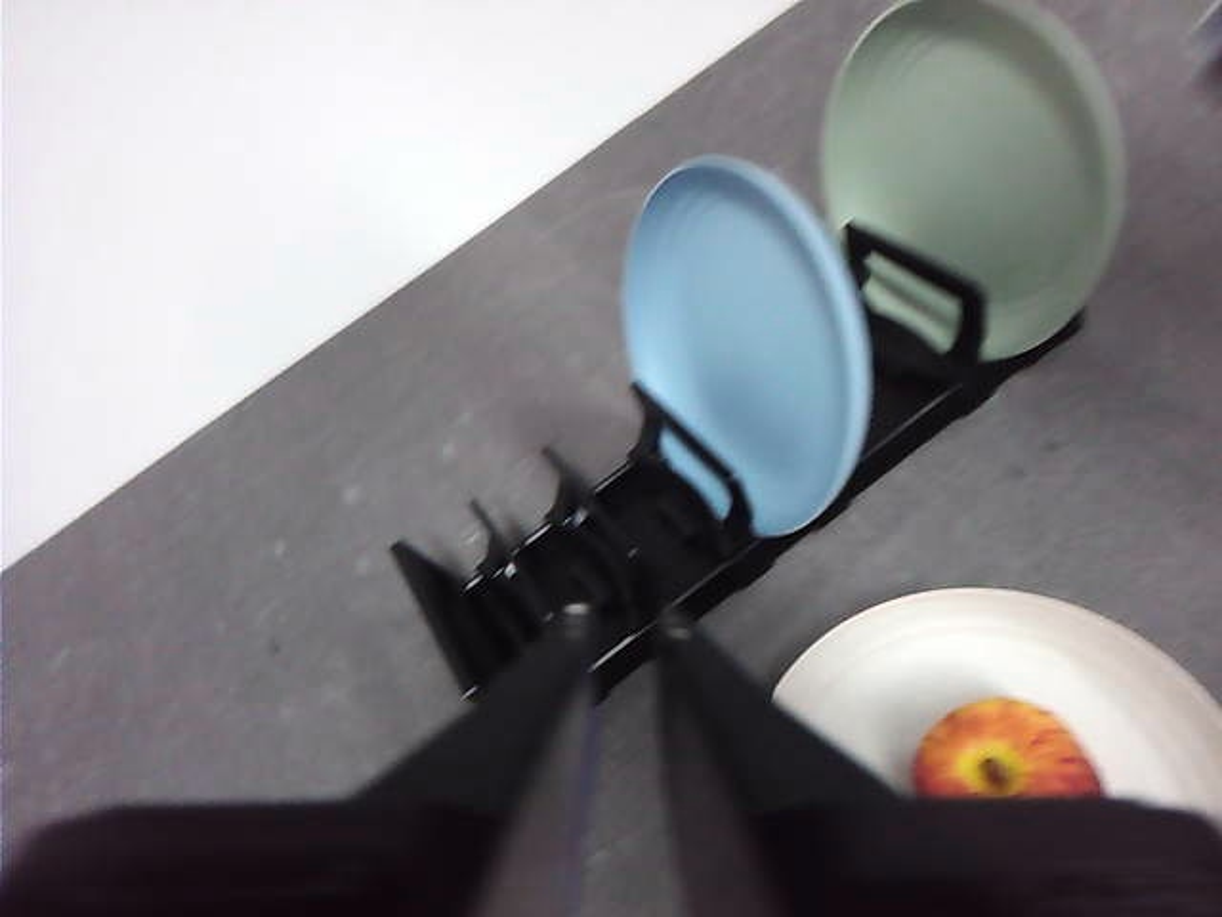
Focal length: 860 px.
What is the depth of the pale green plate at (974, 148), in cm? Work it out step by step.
True size ≈ 18.5 cm
Opposite edges: (858, 46), (1105, 262)
Apparent size = sqrt((1105 - 858)^2 + (262 - 46)^2) = 328 px
Distance = focal length * true size / apparent size = 860 * 18.5 / 328 = 48.5 cm
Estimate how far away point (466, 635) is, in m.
0.470
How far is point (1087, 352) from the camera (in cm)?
51.0
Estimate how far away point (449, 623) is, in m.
0.461
